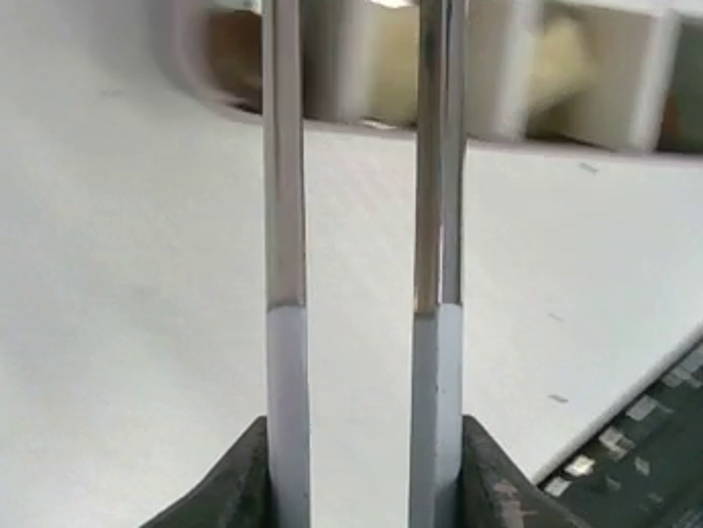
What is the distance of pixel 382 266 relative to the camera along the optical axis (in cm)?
29.9

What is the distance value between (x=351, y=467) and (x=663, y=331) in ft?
0.44

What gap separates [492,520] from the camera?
0.309 feet

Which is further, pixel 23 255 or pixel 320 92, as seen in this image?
pixel 23 255

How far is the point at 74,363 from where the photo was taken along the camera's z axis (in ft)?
0.90

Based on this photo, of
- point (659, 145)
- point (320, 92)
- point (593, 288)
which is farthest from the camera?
point (593, 288)

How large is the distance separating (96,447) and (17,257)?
0.06m

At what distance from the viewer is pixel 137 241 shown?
273mm

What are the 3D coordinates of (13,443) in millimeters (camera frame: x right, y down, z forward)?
(-104, 55, 271)

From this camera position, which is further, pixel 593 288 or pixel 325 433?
pixel 593 288

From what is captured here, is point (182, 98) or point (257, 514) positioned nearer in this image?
point (257, 514)

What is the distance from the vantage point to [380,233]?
29.7cm

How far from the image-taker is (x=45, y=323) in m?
0.27

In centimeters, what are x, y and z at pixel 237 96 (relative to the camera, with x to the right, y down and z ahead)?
(-3.2, -4.7, 25.3)

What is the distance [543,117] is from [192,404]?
0.15 m

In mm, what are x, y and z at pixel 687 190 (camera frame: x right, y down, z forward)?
(128, -28, 333)

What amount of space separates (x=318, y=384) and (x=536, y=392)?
8.5 cm

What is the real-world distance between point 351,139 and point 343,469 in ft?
0.37

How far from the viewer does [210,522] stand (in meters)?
0.10

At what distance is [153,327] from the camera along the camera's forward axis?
10.98 inches

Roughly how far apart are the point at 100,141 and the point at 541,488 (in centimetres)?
20.5

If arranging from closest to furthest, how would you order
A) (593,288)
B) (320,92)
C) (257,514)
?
(257,514) < (320,92) < (593,288)

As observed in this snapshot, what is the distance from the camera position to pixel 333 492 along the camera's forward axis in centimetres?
30.7
